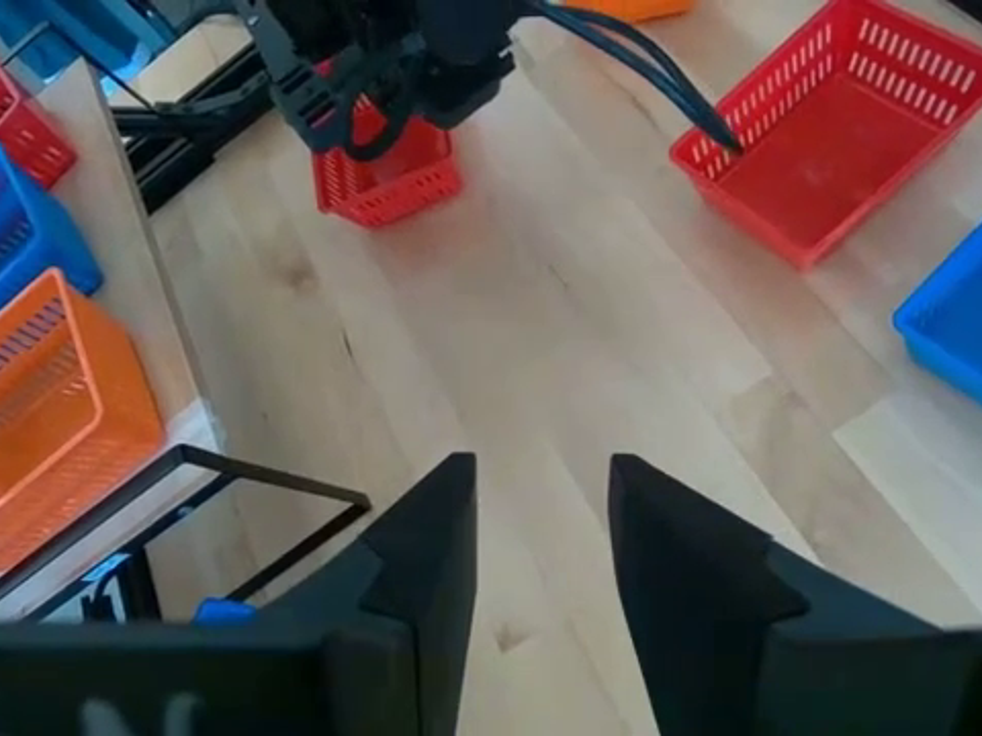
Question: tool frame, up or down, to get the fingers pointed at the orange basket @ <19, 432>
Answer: Shift down.

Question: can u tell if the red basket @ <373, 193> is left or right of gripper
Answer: Going by the photo, left.

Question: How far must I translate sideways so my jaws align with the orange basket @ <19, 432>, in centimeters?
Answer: It comes to 30.0 centimeters left.

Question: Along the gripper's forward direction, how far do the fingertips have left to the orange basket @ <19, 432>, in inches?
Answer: It's 10.6 inches.

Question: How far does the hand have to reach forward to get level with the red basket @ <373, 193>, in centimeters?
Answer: 41.9 centimeters in the pointing direction.

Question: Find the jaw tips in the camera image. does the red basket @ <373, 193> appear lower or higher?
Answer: The red basket @ <373, 193> is higher in the camera image.

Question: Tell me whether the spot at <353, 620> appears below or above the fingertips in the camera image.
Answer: The spot at <353, 620> appears below the fingertips in the camera image.

